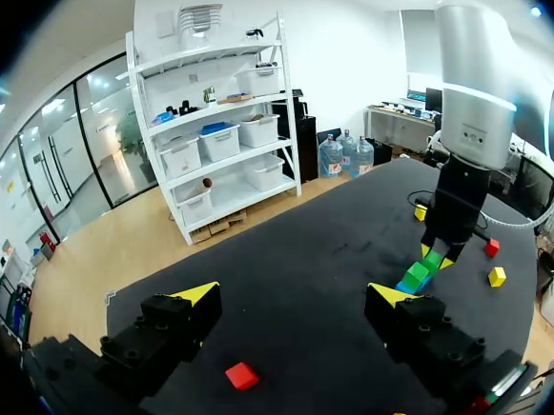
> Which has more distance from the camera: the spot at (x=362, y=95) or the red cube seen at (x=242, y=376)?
The spot at (x=362, y=95).
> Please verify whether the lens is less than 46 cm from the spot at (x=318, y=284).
Yes.
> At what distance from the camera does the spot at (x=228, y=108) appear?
128.7 cm.
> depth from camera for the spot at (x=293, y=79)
199.3 cm.
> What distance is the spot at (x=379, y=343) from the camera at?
21.5 cm.
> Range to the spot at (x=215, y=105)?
128.0 cm.
